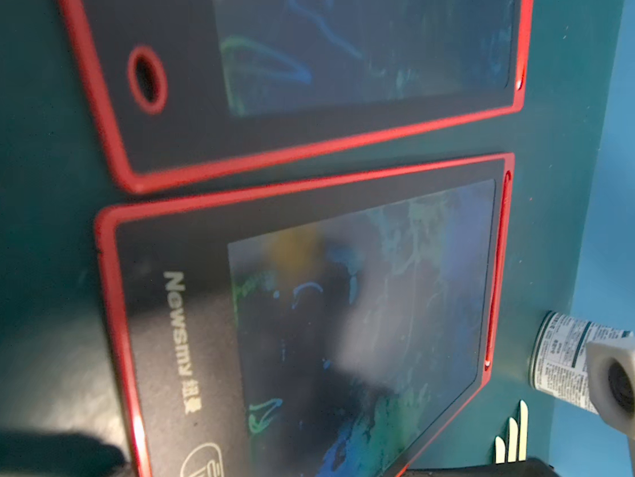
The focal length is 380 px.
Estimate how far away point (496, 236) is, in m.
0.23
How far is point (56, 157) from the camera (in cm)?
7.2
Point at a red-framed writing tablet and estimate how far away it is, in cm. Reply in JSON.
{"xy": [307, 352], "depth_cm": 13.1}
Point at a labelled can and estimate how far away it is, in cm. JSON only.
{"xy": [557, 357], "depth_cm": 32.0}
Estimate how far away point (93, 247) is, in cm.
7.9
